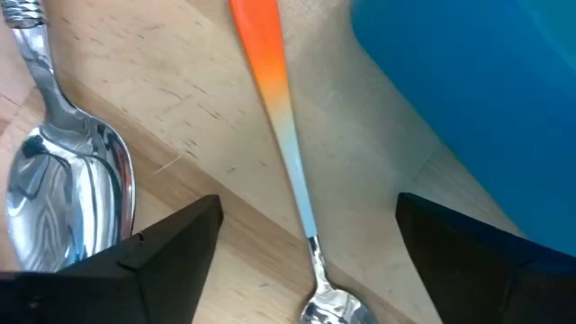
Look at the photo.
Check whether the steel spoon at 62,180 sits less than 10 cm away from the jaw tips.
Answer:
yes
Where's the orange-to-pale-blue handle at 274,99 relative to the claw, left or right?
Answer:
left
